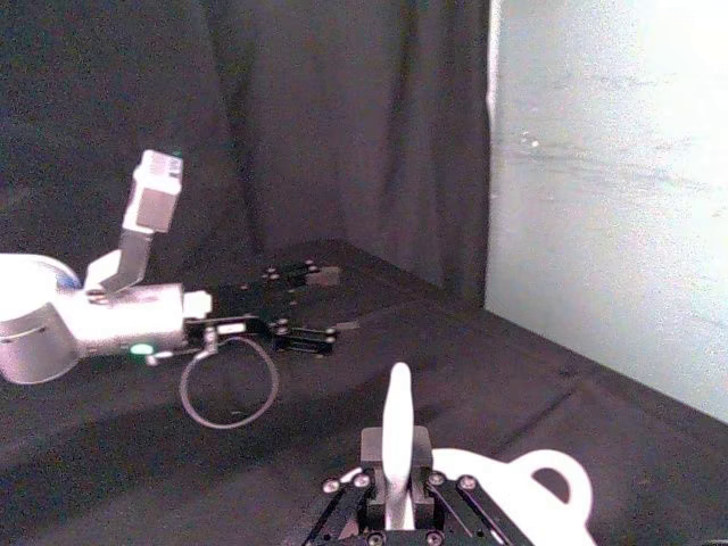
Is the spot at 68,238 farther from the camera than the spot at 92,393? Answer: yep
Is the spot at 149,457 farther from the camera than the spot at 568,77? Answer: nope
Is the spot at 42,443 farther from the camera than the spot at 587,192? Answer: nope
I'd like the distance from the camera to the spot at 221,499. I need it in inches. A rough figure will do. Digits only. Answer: 15
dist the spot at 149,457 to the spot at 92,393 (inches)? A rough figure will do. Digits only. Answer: 6
